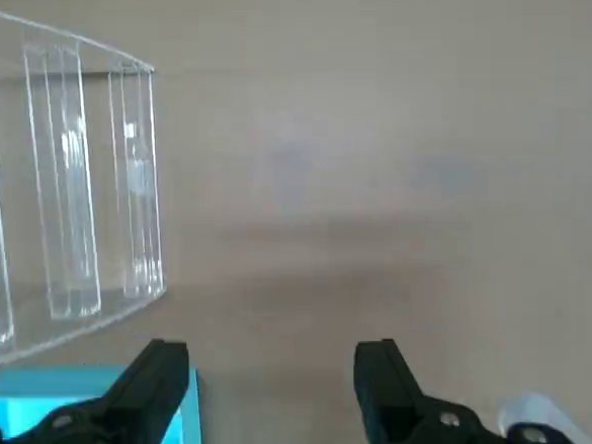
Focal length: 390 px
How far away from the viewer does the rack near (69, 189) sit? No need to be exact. 55 cm.
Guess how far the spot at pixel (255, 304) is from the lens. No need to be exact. 57 cm.
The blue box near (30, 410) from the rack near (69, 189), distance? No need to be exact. 35 cm.
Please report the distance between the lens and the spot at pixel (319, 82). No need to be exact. 52 cm.
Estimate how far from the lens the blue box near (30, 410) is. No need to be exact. 60 cm.
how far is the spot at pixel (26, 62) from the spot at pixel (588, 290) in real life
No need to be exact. 84 cm.
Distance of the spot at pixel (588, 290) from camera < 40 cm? Nope.
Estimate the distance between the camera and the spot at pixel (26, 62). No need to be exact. 53 cm.
